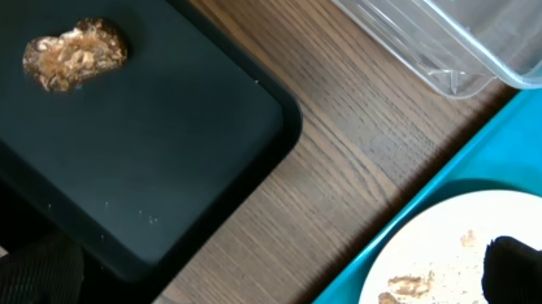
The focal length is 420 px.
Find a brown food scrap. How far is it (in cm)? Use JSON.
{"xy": [70, 57], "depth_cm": 27.2}
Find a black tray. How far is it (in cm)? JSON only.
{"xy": [122, 161], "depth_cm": 29.6}
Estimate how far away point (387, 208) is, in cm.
30.5
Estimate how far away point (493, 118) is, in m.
0.289
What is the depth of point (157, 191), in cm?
29.8
